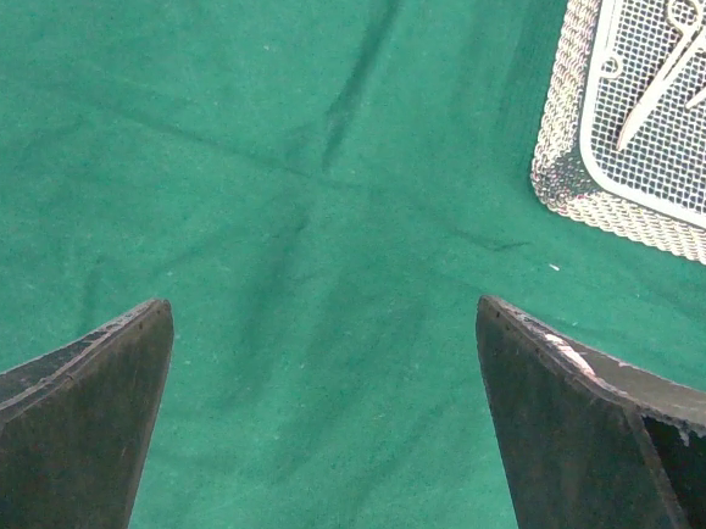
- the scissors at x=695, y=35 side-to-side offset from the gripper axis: right: 26 cm
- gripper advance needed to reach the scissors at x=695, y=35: 26 cm
